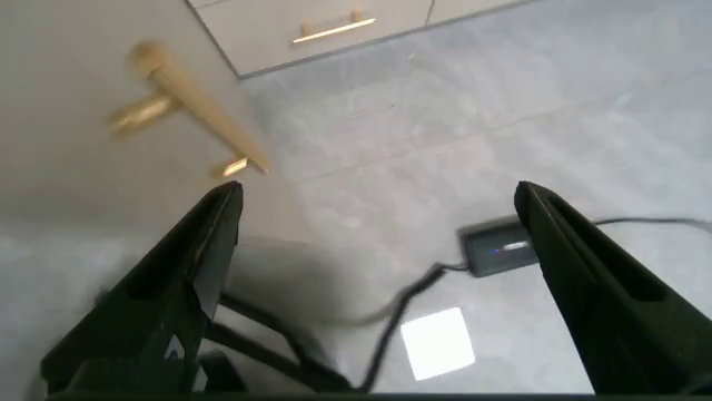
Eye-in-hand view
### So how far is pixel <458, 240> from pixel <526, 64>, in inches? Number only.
17.1

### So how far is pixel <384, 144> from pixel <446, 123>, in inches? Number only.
5.9

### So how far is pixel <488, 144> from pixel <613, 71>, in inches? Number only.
13.0

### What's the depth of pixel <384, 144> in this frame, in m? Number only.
0.813

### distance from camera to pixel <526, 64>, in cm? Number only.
82.7

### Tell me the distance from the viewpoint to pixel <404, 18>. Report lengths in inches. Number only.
27.5

